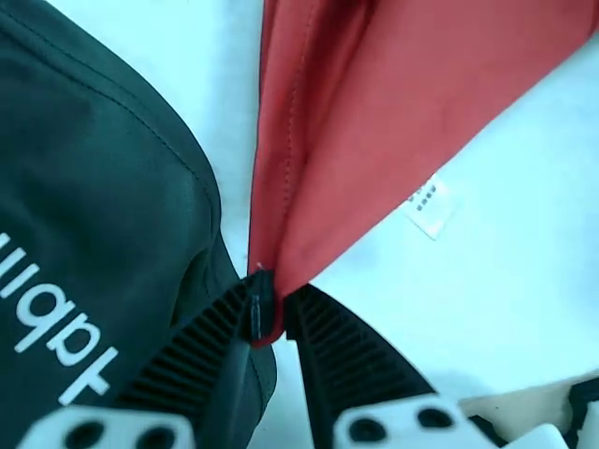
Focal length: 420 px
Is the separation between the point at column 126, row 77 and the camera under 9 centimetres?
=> No.
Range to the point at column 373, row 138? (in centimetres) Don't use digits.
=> Fourteen centimetres.
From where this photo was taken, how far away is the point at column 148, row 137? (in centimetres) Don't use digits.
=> Fourteen centimetres.
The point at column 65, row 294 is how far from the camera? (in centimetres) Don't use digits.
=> Thirteen centimetres.
